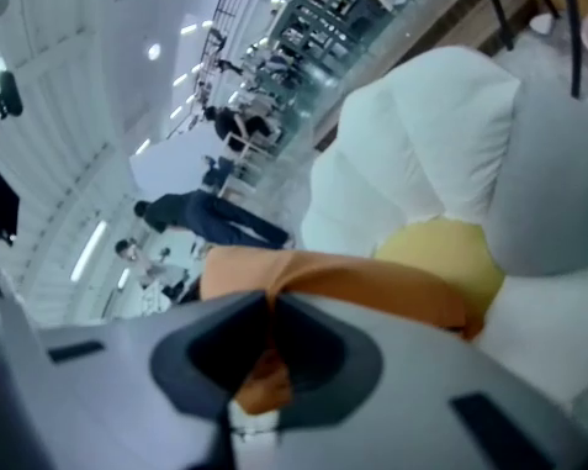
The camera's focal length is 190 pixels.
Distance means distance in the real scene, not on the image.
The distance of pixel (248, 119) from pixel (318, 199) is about 7.6 feet.
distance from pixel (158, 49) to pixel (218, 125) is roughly 20.2 feet
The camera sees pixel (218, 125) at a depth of 6.7 feet.
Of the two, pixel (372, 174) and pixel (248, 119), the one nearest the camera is pixel (372, 174).
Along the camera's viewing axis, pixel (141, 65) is 11.2 feet out.
